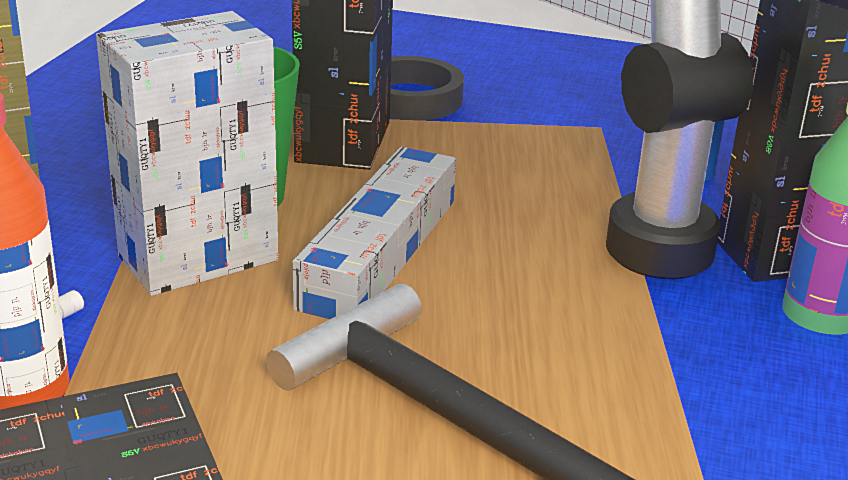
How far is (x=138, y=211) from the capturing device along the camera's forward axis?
2.613ft

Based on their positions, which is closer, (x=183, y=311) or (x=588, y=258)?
(x=183, y=311)

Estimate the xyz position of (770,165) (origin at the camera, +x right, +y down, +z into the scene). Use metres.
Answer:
(0.238, -0.051, 0.832)

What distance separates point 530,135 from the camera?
3.507 ft

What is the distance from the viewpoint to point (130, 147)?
0.777m

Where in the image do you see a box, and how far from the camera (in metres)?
[374, 233], 0.826 metres

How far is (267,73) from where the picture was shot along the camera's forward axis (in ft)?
2.601

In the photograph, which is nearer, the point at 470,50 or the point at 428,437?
the point at 428,437

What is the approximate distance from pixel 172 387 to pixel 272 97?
0.206 meters

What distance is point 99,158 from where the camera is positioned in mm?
1003

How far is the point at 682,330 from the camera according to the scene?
814 millimetres

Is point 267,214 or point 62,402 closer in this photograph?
point 62,402

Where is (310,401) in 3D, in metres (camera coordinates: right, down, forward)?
(-0.068, 0.097, 0.728)

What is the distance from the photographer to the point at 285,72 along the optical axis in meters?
0.923

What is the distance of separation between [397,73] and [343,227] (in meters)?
0.362

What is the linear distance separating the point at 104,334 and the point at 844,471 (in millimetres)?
460

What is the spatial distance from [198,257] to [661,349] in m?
0.316

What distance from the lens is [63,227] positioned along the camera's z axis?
0.902 m
